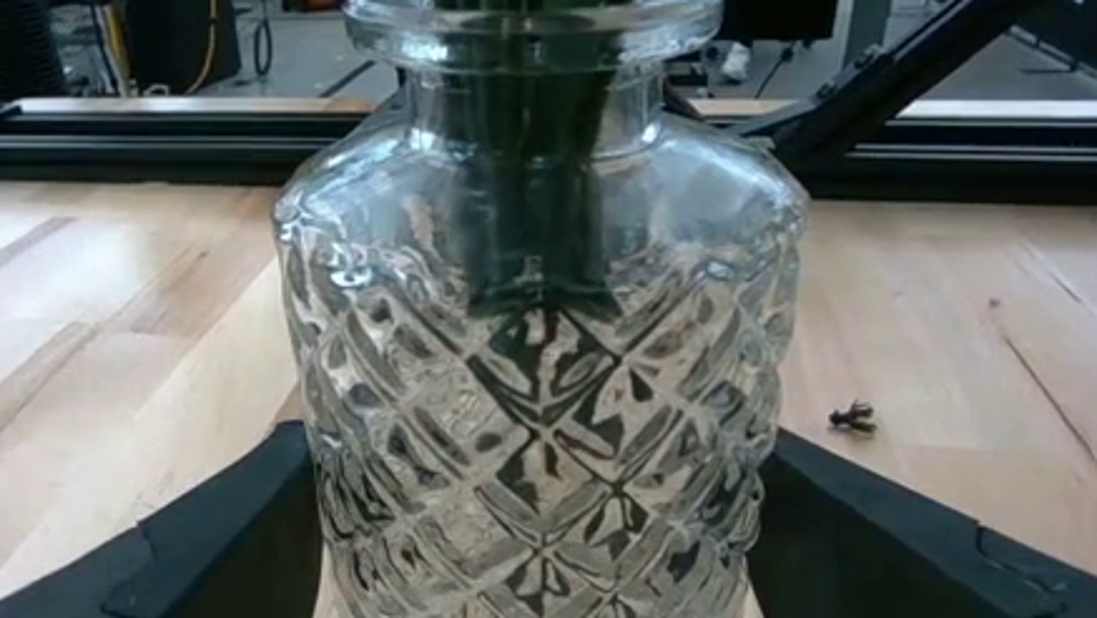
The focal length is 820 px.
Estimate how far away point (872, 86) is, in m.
0.35
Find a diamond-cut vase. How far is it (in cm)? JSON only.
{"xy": [543, 405], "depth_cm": 7.4}
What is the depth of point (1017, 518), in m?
0.19
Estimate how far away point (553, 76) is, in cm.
6.9
